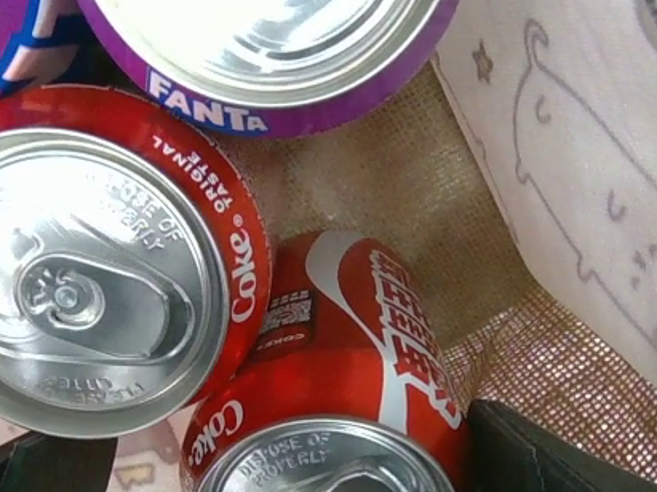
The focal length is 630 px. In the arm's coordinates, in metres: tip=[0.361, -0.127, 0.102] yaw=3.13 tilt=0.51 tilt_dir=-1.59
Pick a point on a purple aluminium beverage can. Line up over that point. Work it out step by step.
Purple aluminium beverage can: pixel (278, 40)
Going straight down, the gripper lands at: (288, 413)
Gap right in the picture ~ 0.000 m
Gap up in the picture ~ 0.078 m
Picture right, in the arm's axes = (cos(yaw), sin(yaw)) = (cos(3.13), sin(3.13)) = (-1.000, 0.012)
Picture up, in the arm's axes = (-sin(yaw), cos(yaw)) = (-0.012, -1.000)
Move = gap right * picture right + gap up * picture up = 0.000 * (-1.000, 0.012) + 0.078 * (-0.012, -1.000) = (-0.001, -0.078) m
Goal = tip + move = (0.361, -0.127) + (-0.001, -0.078) = (0.360, -0.205) m
Length of the move = sqrt((-0.001)**2 + (-0.078)**2) = 0.078 m
Lined up already (within 0.02 m)? 0.078 >= 0.02, so no
